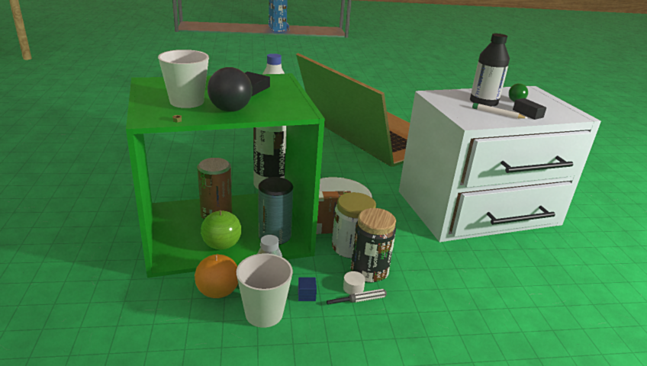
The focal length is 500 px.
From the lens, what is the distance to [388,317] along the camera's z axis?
0.848 meters

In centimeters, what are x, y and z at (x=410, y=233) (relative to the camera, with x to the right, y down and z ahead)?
(18.4, 10.8, 106.5)

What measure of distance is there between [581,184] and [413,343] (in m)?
0.771

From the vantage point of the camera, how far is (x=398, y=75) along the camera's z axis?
6.602 feet

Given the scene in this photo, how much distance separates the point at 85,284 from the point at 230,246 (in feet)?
0.844

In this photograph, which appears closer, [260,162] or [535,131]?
[535,131]

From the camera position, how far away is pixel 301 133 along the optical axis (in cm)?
95.5

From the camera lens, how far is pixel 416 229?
1081 mm

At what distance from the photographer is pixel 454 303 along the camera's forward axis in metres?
0.888

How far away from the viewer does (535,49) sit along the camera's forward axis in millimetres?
2532

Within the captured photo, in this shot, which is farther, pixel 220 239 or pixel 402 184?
pixel 402 184

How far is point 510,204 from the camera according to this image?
3.396ft

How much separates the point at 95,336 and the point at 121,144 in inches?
26.78

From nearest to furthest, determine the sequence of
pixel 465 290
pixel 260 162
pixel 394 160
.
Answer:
1. pixel 465 290
2. pixel 260 162
3. pixel 394 160

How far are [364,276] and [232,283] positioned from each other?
23.9 centimetres

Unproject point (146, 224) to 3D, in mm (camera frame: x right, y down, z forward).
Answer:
(-308, 73, 874)

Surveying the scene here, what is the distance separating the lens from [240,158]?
1305 mm
